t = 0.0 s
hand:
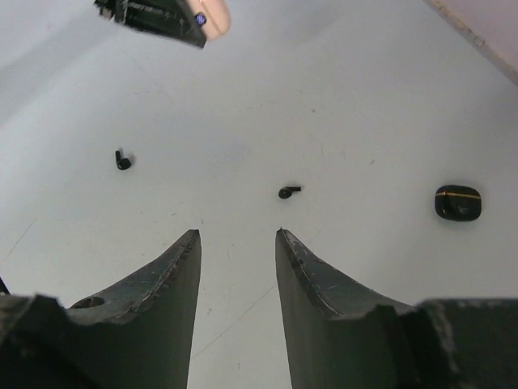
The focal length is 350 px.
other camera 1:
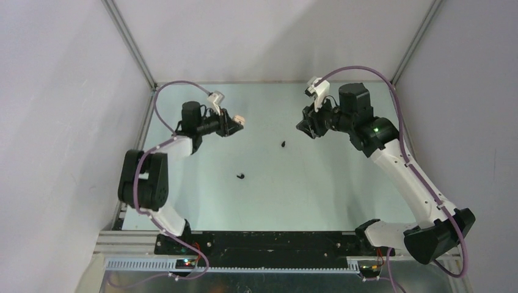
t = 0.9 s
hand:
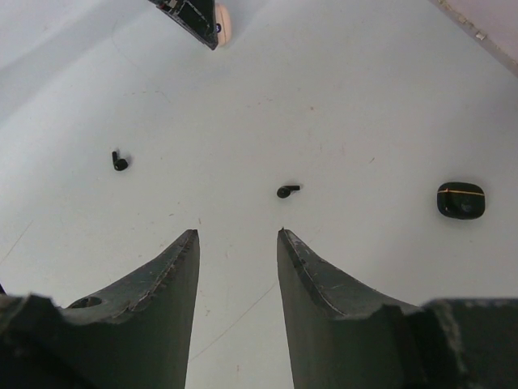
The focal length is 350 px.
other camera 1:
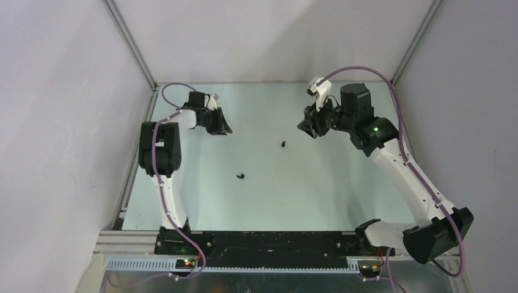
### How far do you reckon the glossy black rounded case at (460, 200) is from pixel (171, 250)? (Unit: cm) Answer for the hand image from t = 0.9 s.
41.0 cm

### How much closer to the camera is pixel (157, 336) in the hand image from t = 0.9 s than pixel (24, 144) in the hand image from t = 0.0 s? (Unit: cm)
38.5 cm

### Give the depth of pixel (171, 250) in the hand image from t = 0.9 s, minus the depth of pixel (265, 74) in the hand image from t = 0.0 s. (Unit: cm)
-37.8 cm

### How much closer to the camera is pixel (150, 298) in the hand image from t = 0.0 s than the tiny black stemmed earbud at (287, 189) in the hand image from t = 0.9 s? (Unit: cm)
36.2 cm

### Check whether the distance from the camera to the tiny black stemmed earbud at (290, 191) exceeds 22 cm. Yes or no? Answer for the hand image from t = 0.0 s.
Yes

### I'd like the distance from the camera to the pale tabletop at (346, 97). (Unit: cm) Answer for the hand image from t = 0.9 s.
48.1 cm

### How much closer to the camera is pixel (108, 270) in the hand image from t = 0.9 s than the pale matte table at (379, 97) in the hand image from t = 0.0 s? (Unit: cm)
7.4 cm

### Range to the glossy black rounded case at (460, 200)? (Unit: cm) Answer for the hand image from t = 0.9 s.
42.6 cm

